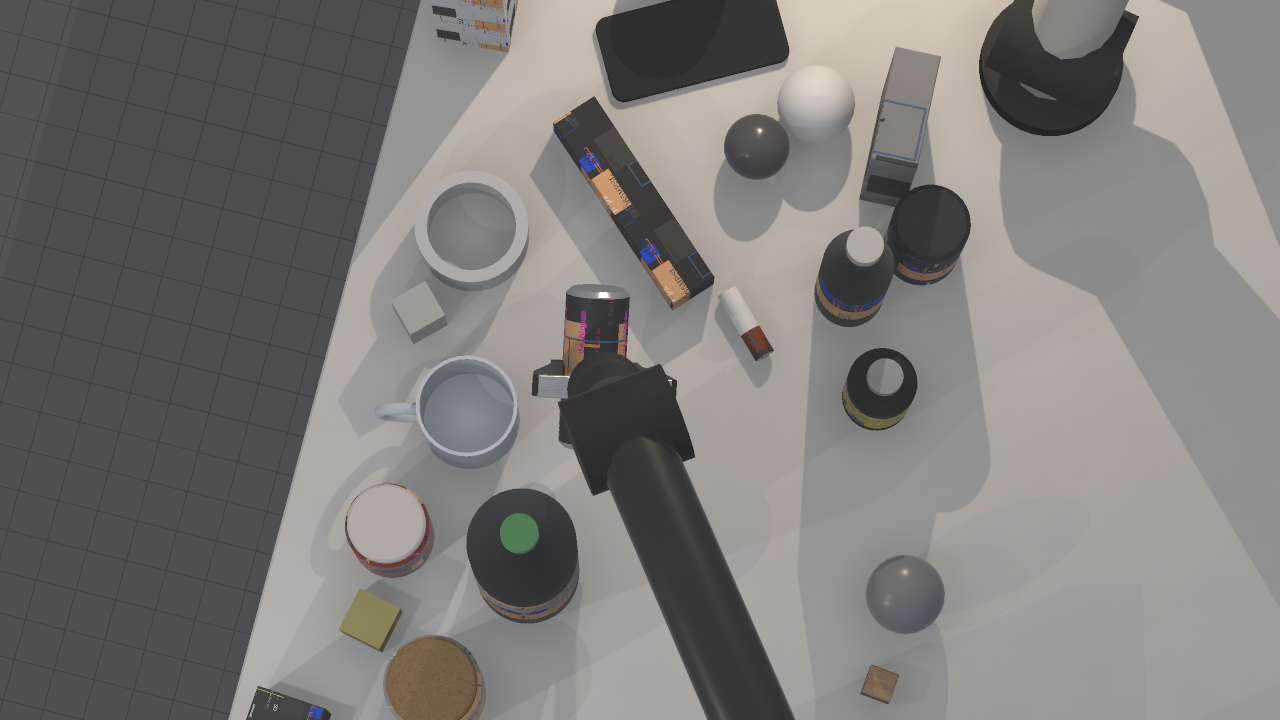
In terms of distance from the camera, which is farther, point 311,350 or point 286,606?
point 311,350

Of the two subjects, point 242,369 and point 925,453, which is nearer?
point 925,453

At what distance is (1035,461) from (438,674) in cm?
55.5

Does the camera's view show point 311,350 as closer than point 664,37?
No

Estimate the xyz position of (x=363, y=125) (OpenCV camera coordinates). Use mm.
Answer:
(-296, -251, 4339)

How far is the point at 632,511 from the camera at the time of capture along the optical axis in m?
3.052

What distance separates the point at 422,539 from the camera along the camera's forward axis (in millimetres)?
3358

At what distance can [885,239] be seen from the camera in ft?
11.362

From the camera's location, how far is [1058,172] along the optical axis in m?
3.512

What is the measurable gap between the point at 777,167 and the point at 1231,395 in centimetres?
43.6

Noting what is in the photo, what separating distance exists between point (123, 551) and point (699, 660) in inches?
55.72

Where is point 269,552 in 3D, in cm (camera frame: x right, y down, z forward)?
(-39.0, 20.2, 426.9)

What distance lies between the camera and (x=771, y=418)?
347.8 centimetres

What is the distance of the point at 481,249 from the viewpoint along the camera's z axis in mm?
3499

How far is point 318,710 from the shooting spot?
11.051 feet

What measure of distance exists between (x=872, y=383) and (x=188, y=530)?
3.741 ft

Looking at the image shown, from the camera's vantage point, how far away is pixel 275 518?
4.274 meters

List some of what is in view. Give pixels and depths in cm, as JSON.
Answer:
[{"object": "jar", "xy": [389, 530], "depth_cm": 334.9}, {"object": "can", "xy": [927, 234], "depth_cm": 337.9}]
